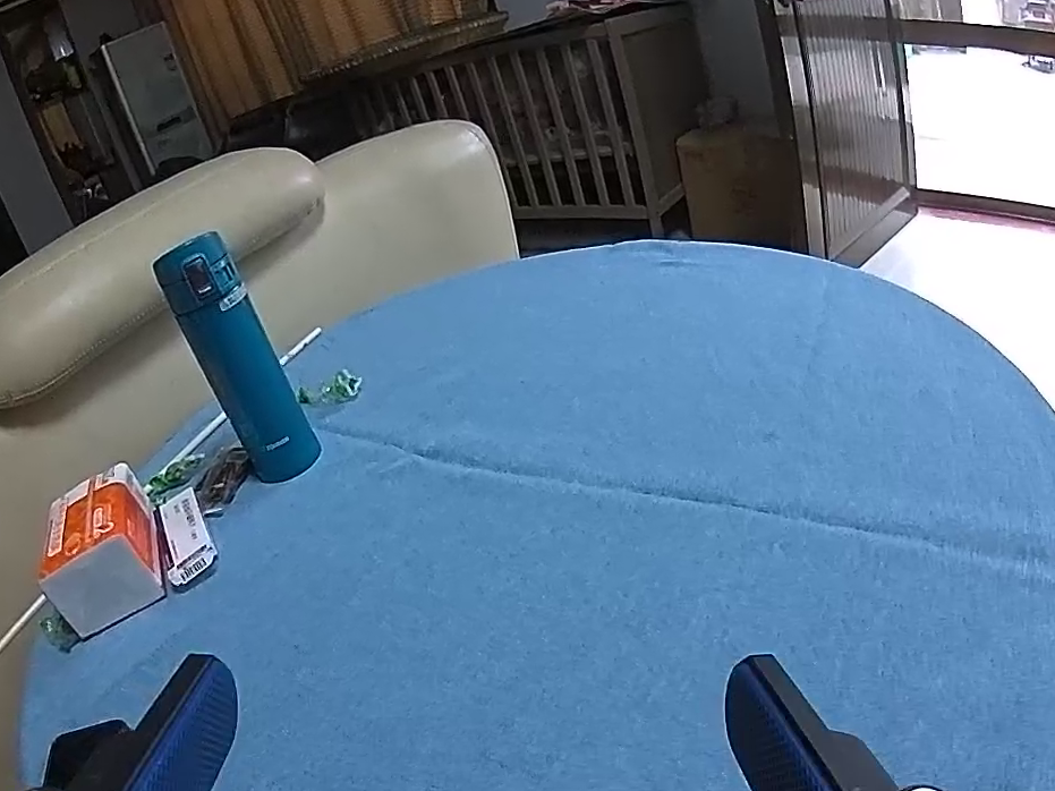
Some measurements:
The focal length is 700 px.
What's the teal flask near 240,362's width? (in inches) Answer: I'd say 2.2 in.
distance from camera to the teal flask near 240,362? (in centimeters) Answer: That's 50.7 cm.
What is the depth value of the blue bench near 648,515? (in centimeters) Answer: 41.6 cm from the camera.
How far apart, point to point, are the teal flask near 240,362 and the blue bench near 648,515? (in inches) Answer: Around 12.6 in, point to point.
